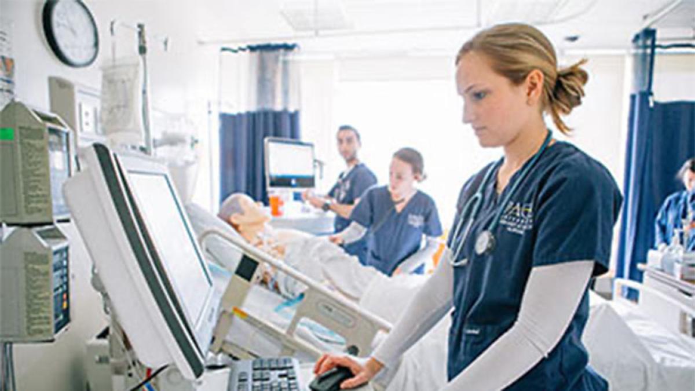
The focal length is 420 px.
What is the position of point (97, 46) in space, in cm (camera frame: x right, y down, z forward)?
(-111, -66, 185)

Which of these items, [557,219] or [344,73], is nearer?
[557,219]

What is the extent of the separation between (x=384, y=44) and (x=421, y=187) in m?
1.55

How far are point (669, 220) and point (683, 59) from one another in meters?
1.33

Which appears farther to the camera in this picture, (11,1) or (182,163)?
(182,163)

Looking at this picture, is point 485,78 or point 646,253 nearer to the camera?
point 485,78

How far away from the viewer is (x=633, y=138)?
3.46 meters

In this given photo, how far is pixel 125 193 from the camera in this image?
50 centimetres

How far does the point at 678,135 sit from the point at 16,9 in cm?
431

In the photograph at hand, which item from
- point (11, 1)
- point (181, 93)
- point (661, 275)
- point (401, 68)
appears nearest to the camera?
point (11, 1)

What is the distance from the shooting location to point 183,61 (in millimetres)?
3148

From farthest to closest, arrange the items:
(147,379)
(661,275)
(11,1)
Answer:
(661,275) → (11,1) → (147,379)

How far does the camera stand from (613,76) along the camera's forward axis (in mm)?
4277

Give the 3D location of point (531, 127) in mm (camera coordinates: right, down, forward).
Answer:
(340, -126, 770)

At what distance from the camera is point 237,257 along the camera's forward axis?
1998 mm

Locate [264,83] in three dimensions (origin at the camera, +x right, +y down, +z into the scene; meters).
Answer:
(-0.81, -1.10, 4.09)

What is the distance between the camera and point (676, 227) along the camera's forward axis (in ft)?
9.92

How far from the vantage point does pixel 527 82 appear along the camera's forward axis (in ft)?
2.41

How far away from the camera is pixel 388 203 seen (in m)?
2.63

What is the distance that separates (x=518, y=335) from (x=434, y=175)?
4.02 m

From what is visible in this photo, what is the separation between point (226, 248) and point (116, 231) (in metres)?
1.57

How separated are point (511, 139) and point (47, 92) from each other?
159 centimetres

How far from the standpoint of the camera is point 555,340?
0.64m
